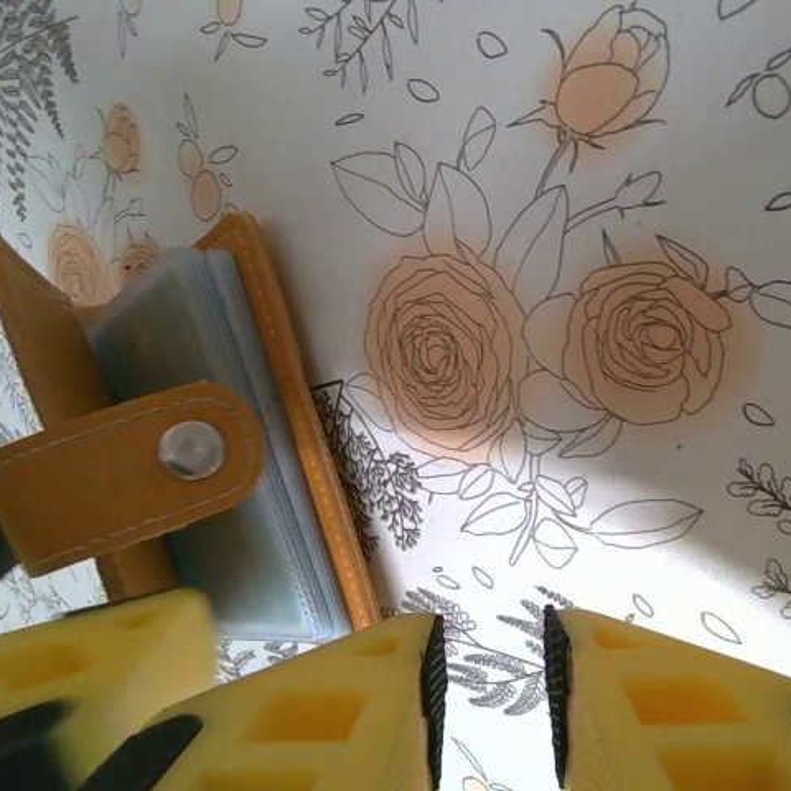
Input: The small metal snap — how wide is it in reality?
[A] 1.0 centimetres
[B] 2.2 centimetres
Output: [A]
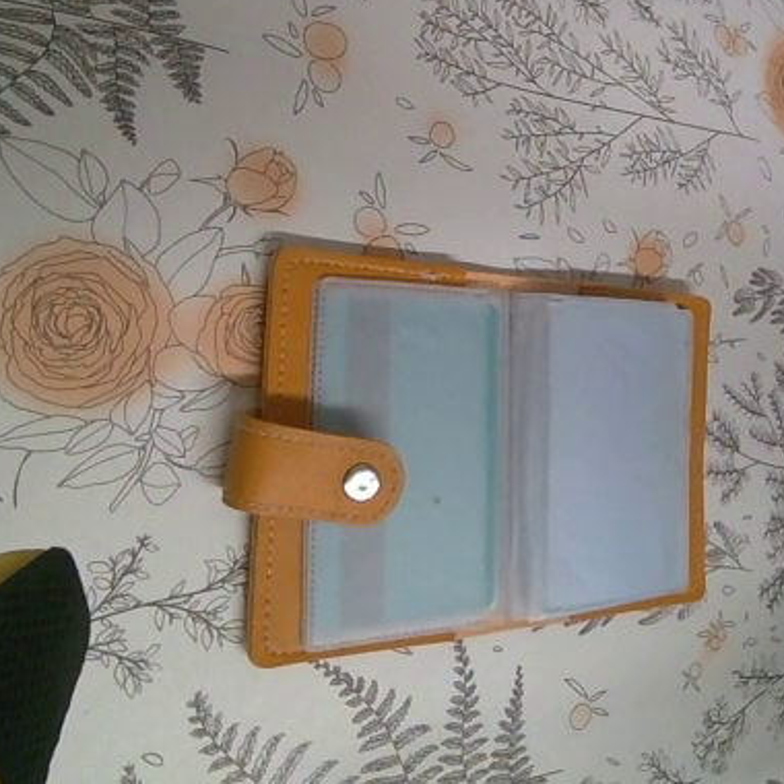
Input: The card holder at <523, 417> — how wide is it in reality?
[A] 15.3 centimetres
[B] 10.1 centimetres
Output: [B]
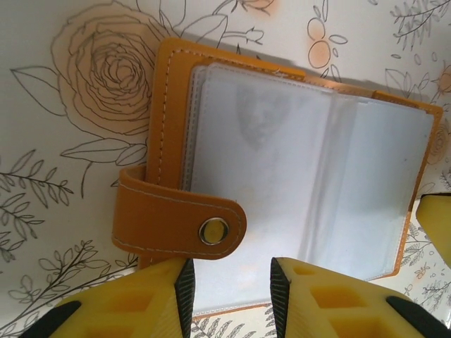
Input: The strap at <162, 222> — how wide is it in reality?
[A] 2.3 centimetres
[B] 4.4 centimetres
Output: [A]
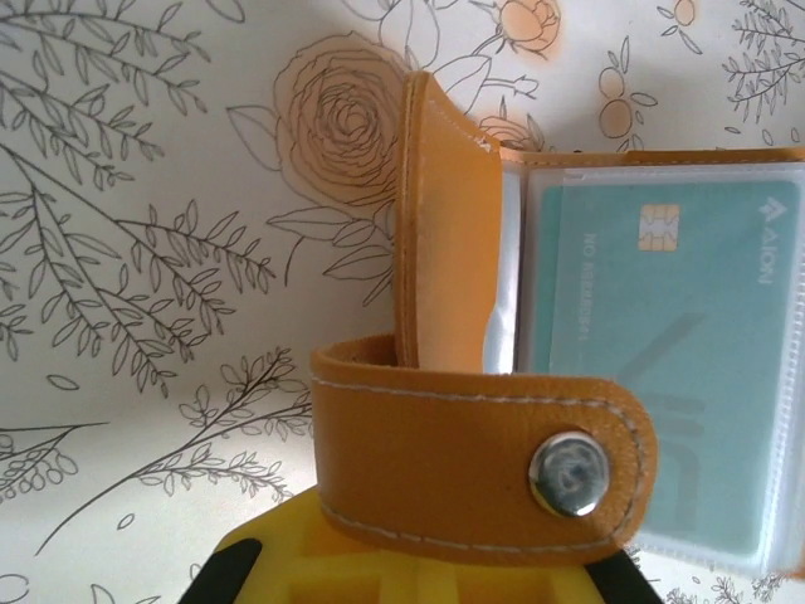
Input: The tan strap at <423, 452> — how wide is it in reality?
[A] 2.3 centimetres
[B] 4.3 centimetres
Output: [A]
